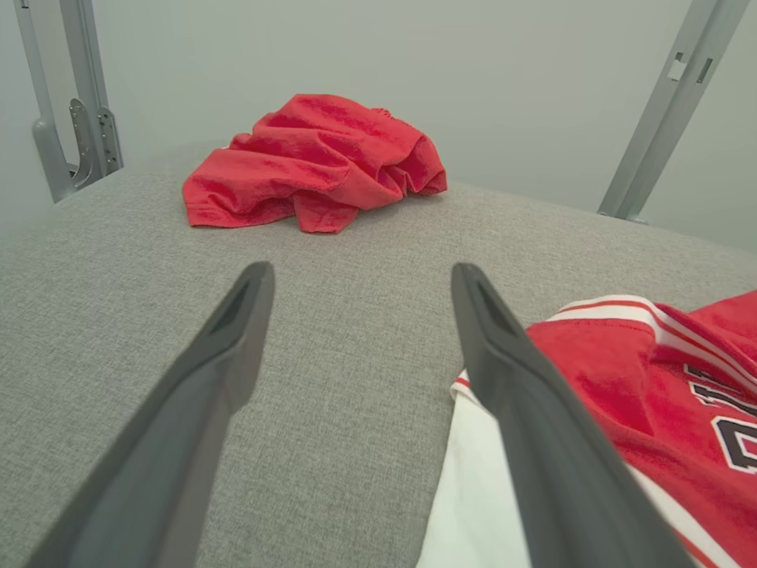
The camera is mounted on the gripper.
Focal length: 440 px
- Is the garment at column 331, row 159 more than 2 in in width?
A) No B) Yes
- B) Yes
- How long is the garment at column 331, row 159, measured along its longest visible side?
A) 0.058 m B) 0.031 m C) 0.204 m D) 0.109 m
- C) 0.204 m
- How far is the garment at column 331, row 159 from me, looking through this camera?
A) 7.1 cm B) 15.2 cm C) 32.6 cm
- C) 32.6 cm
